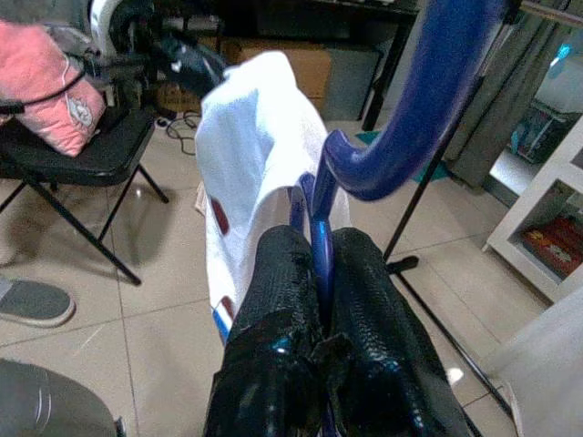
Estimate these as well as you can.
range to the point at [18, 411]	33.9 cm
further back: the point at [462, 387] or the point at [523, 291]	The point at [523, 291]
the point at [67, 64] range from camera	90.4 cm
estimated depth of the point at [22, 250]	114.5 cm
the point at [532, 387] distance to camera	91.1 cm
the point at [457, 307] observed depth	122.8 cm
